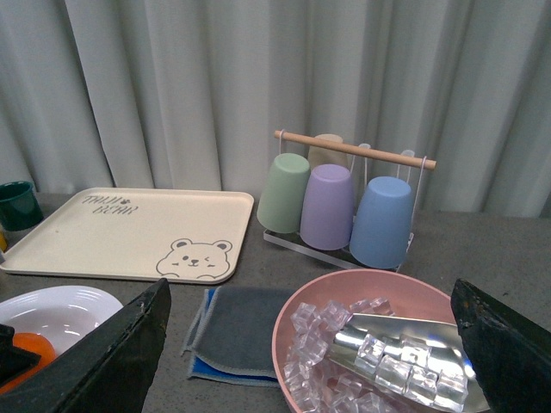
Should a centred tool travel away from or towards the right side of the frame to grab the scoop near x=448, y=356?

towards

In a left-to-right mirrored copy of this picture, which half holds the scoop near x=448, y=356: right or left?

left

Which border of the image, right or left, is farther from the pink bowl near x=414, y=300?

left

